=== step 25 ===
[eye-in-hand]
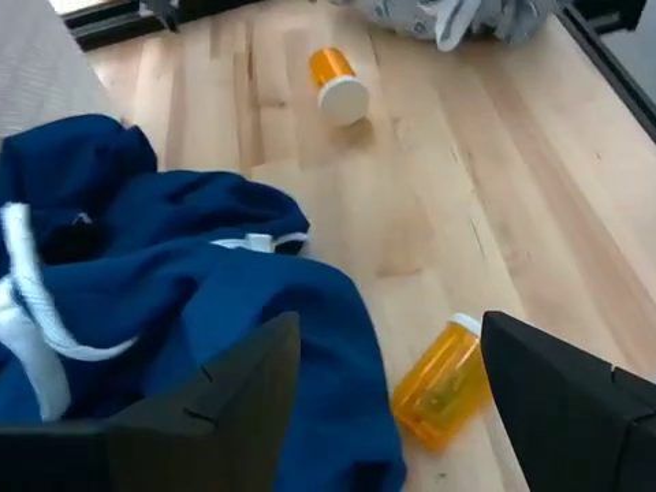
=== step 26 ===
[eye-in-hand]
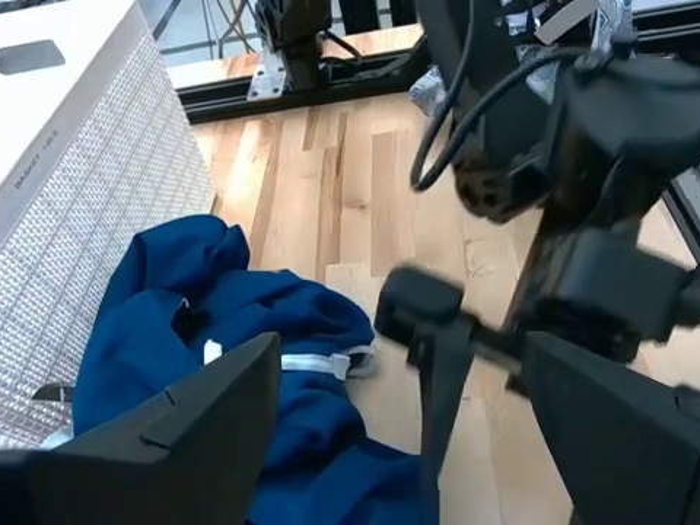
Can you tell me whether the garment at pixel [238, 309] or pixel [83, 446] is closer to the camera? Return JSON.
{"answer": "pixel [83, 446]"}
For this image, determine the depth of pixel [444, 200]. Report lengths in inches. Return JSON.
{"answer_in": 19.4}
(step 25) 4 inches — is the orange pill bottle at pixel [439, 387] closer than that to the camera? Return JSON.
{"answer": false}
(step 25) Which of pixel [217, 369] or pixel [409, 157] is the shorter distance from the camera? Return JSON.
{"answer": "pixel [217, 369]"}
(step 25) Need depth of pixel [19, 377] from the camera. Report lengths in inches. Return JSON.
{"answer_in": 7.3}
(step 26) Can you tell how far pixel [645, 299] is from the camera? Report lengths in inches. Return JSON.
{"answer_in": 7.3}
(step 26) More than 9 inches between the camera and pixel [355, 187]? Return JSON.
{"answer": true}
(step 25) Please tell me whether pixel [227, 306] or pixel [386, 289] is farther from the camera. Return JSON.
{"answer": "pixel [386, 289]"}
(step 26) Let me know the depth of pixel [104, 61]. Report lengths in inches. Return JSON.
{"answer_in": 14.0}
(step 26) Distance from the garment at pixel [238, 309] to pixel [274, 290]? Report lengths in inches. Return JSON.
{"answer_in": 1.2}
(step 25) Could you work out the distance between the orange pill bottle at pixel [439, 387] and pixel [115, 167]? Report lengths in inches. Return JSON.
{"answer_in": 9.5}
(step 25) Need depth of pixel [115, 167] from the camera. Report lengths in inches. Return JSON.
{"answer_in": 11.5}
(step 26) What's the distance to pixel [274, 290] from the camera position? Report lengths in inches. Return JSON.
{"answer_in": 13.8}
